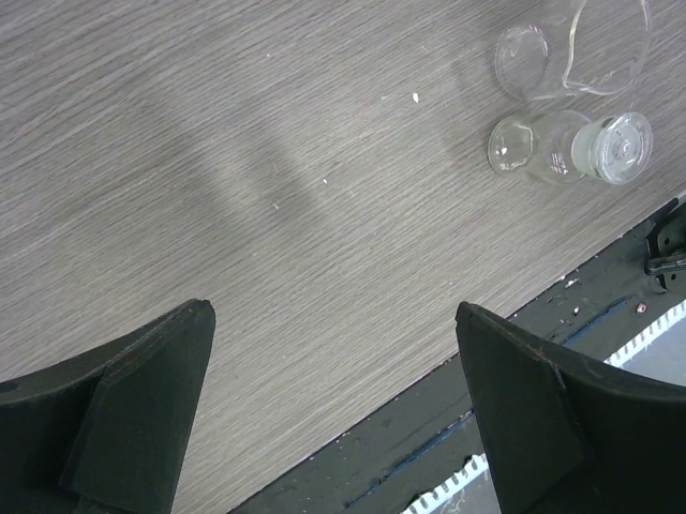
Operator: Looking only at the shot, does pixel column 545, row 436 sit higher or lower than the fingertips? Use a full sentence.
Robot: Pixel column 545, row 436 is lower in the shot.
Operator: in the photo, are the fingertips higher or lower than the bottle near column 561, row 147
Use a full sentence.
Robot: In the photo, the fingertips appear lower than the bottle near column 561, row 147.
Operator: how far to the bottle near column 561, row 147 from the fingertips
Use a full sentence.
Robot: Distance from the claw tips to the bottle near column 561, row 147 is estimated at 7.2 inches.
